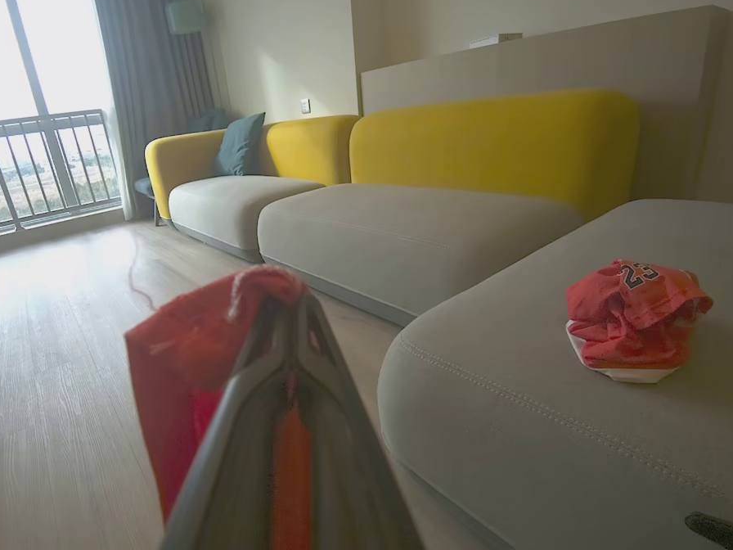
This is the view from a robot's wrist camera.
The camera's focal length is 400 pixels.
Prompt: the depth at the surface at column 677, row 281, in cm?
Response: About 48.7 cm.

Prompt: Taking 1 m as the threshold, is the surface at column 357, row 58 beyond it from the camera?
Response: Yes.

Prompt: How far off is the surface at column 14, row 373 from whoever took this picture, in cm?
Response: About 119.5 cm.

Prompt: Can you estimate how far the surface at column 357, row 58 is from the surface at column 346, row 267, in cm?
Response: About 145.0 cm.

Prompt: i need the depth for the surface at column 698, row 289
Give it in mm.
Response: About 479 mm.

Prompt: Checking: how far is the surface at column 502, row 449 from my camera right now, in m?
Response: About 0.563 m.

